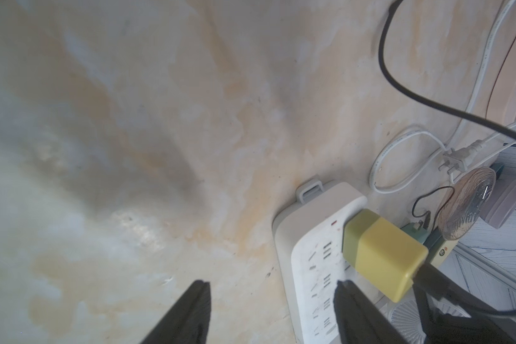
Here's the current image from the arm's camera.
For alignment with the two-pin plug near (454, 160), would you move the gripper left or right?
right
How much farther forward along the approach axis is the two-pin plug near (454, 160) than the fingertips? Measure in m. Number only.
0.186
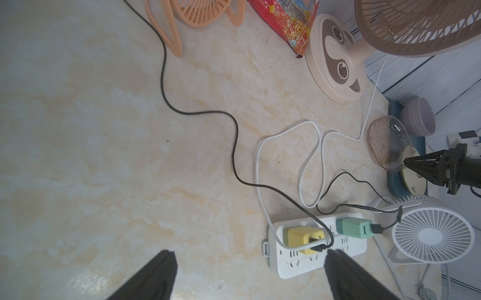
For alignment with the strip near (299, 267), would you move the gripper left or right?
right
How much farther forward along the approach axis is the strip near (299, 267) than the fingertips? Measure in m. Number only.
0.093
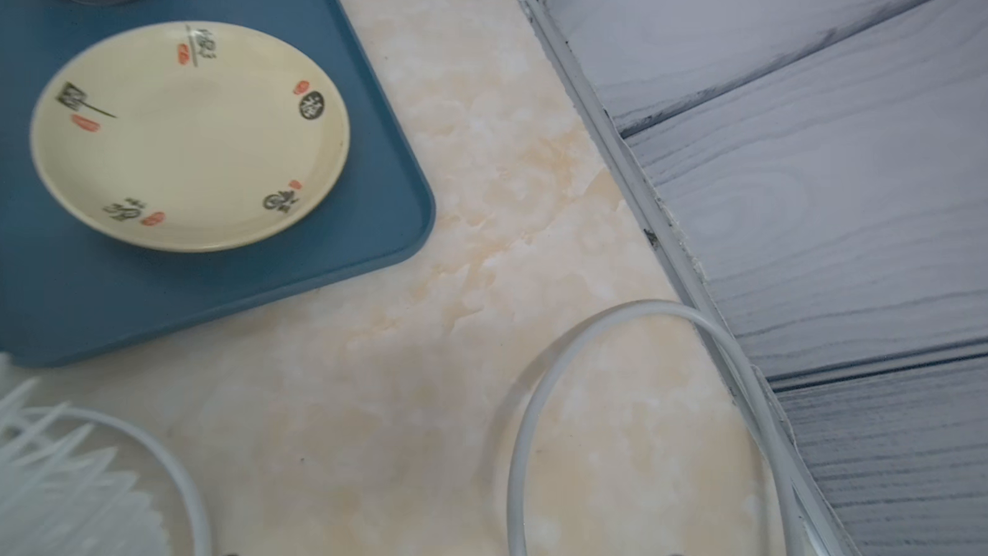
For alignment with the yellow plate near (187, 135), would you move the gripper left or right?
left
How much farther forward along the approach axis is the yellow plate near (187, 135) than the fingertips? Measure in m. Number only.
0.172
